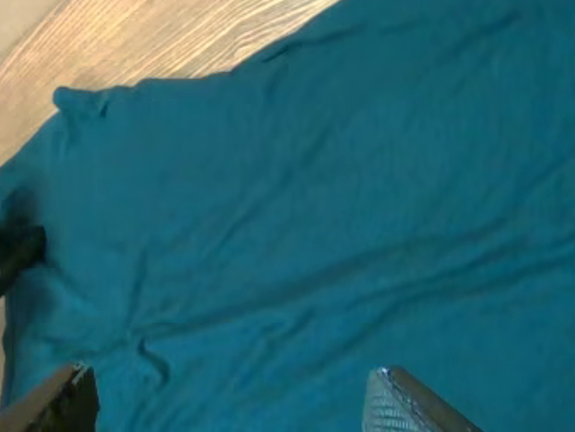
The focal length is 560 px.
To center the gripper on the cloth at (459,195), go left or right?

right

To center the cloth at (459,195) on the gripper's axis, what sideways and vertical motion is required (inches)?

right by 4.8 / down by 2.1

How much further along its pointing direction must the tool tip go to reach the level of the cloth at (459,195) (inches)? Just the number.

7.6

